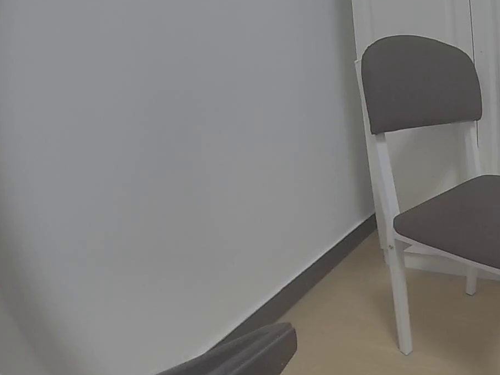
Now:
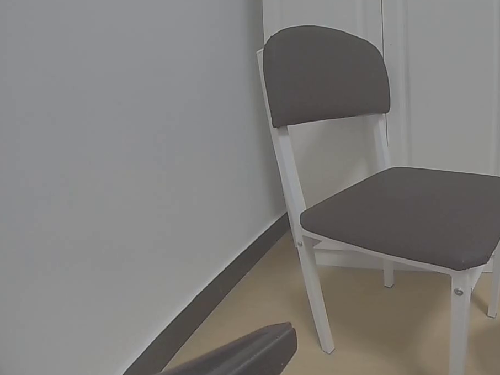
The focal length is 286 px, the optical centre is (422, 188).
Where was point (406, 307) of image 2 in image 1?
[487, 316]
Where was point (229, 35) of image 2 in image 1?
[321, 45]
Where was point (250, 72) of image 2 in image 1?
[343, 80]
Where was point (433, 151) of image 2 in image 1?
out of view
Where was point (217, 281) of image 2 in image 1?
[304, 276]
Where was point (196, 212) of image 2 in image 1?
[289, 210]
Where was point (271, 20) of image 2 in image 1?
[362, 30]
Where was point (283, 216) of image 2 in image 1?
[370, 218]
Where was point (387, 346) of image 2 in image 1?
[464, 353]
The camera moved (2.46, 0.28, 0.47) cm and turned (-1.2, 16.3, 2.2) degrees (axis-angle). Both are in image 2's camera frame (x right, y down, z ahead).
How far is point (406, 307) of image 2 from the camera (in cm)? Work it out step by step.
Same point in image 1: (487, 316)
Lens distortion: too large to triangulate
Estimated depth: about 87.9 cm
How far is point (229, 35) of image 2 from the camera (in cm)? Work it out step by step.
Same point in image 1: (321, 45)
Lens distortion: too large to triangulate
Estimated depth: about 84.6 cm
